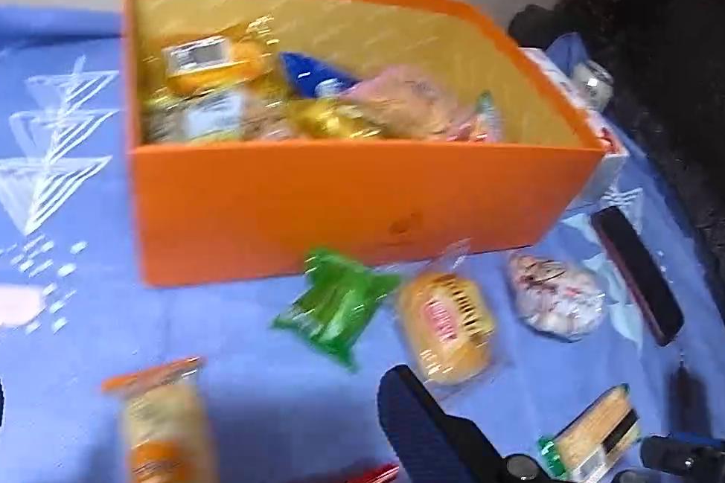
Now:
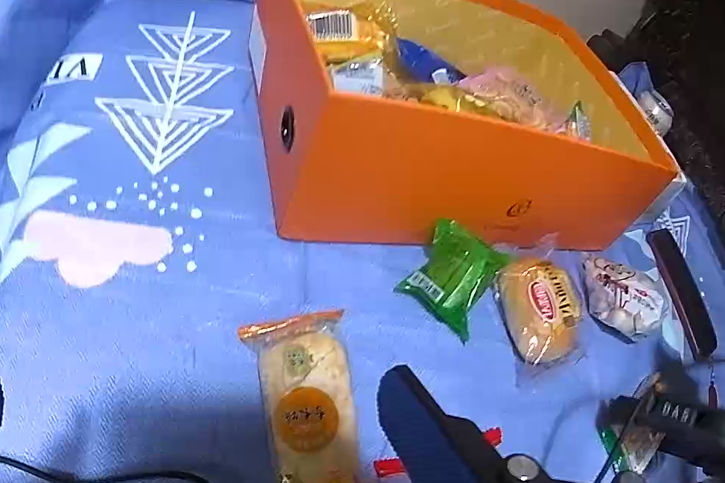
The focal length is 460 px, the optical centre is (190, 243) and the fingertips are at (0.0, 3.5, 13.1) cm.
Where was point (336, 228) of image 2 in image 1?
[204, 269]
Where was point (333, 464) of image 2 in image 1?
out of view
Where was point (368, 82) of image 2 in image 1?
[223, 114]
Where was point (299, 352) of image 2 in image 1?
[147, 406]
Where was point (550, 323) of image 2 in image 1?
[452, 343]
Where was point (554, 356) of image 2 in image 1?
[466, 376]
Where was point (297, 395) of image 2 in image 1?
[145, 448]
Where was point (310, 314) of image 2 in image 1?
[168, 364]
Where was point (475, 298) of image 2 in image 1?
[360, 327]
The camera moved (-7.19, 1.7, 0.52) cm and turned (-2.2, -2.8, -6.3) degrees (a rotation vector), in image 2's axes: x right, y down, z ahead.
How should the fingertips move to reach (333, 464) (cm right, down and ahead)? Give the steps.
In image 1: out of view, so can't triangulate
Depth by eye ≈ 19.0 cm
Right of the camera ≈ 6.7 cm
Down from the camera ≈ 10.3 cm
Offset = (right, down, depth) - fingertips = (6.7, 10.3, 19.0) - (0.0, 3.5, 13.1) = (6.7, 6.8, 5.9) cm
Between the fingers? no
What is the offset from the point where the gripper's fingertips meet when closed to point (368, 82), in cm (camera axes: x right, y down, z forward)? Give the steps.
In image 1: (223, 114)
Lens distortion: too large to triangulate
Depth by eye ≈ 27.0 cm
Right of the camera ≈ 11.6 cm
Down from the camera ≈ -10.5 cm
Offset = (right, down, depth) - fingertips = (11.6, -10.5, 27.0) - (0.0, 3.5, 13.1) = (11.6, -14.0, 13.9) cm
Between the fingers? no
